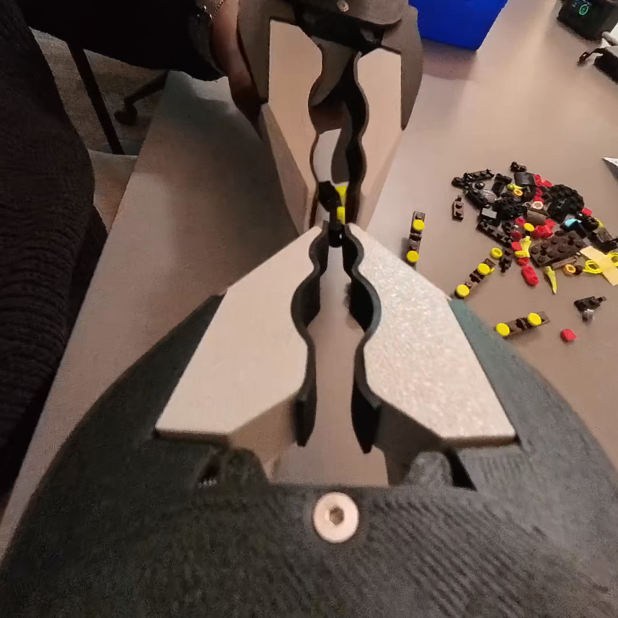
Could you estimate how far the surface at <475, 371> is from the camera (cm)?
7.5cm
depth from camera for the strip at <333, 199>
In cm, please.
16.3cm
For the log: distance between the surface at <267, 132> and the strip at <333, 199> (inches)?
1.6in
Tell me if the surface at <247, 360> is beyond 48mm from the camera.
Yes
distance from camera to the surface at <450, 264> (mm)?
256mm
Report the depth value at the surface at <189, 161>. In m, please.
0.274m
